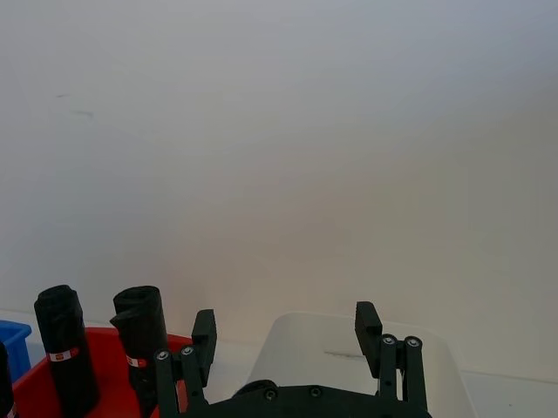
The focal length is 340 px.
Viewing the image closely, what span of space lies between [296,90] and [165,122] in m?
0.182

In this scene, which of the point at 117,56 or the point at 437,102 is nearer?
the point at 437,102

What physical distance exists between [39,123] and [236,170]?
30.8 cm

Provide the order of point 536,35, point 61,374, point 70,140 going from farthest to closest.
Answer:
point 70,140 > point 61,374 > point 536,35

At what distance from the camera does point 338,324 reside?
0.412m

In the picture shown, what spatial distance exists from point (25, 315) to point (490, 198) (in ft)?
2.504

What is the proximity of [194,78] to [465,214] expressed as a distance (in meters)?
0.378

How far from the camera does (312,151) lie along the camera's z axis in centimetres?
43.3

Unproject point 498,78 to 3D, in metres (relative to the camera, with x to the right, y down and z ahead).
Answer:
(0.239, -0.142, 0.369)

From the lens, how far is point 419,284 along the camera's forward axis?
0.454 meters

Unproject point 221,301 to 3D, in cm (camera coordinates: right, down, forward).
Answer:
(-8.7, 14.2, 52.5)

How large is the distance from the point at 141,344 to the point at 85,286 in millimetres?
277

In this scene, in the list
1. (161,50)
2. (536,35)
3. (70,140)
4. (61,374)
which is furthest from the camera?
(70,140)

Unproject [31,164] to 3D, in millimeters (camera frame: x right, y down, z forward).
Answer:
(-378, -70, 522)

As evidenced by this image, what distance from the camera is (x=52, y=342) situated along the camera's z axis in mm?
369

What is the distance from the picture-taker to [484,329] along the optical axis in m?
0.454

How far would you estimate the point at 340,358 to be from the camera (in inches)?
16.47

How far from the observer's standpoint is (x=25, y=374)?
382mm

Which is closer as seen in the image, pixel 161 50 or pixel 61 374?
pixel 61 374

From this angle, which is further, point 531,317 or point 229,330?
point 229,330

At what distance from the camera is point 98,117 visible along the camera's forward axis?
48.1 centimetres

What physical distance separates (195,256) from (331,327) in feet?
0.732

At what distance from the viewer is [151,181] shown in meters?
0.491
